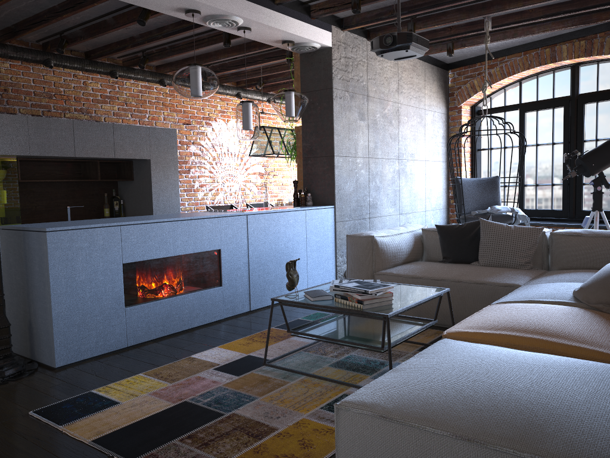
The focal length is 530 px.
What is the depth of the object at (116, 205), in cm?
660.4
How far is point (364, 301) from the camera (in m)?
2.84
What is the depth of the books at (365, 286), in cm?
284.8
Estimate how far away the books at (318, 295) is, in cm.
301.9
